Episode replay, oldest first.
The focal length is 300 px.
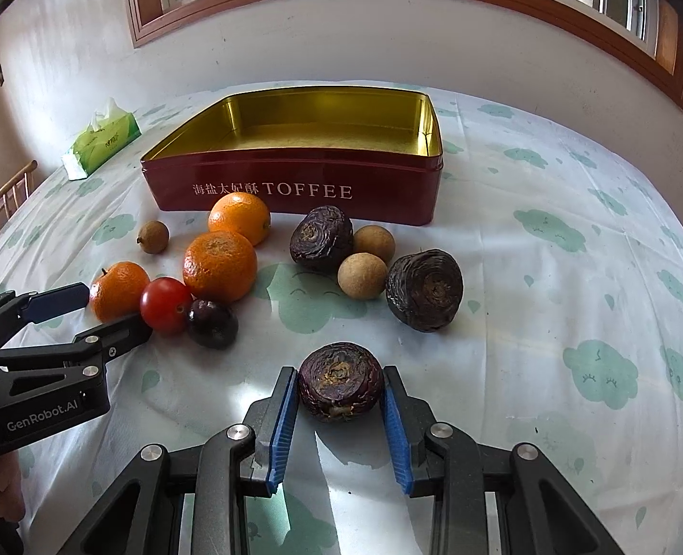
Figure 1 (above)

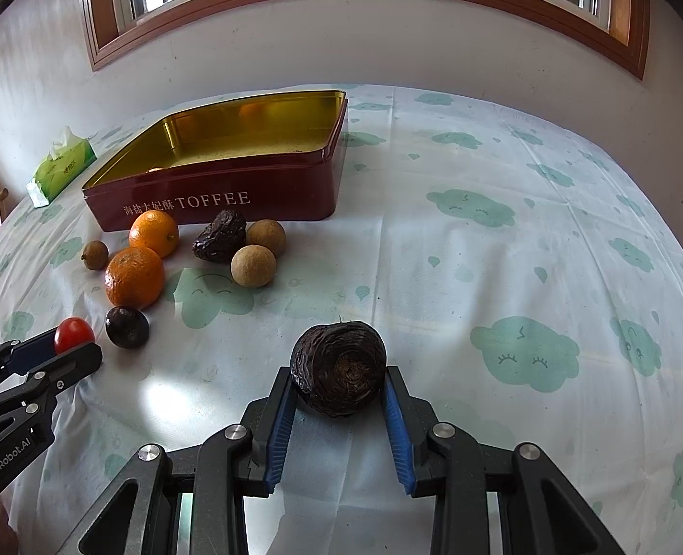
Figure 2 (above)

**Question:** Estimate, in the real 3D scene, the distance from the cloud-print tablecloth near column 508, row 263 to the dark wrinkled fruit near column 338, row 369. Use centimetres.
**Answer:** 13.7

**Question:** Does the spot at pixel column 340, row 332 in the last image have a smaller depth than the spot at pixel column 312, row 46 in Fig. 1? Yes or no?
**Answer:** Yes.

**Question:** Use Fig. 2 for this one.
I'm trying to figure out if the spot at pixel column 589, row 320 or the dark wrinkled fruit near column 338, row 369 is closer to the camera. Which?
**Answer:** dark wrinkled fruit near column 338, row 369

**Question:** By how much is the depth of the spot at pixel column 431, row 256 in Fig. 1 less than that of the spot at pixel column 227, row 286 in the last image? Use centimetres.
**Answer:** 3.2

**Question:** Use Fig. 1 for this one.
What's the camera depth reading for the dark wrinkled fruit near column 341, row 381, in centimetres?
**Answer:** 10.5

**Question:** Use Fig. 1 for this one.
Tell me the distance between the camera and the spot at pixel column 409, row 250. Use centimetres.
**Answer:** 17.9

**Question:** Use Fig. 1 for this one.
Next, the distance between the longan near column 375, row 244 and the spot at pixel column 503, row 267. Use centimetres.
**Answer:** 8.7

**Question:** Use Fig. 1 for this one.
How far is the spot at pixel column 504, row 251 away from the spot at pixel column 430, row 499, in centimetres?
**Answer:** 15.6

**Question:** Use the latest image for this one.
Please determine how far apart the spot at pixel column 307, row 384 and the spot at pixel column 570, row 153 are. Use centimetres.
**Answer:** 49.4

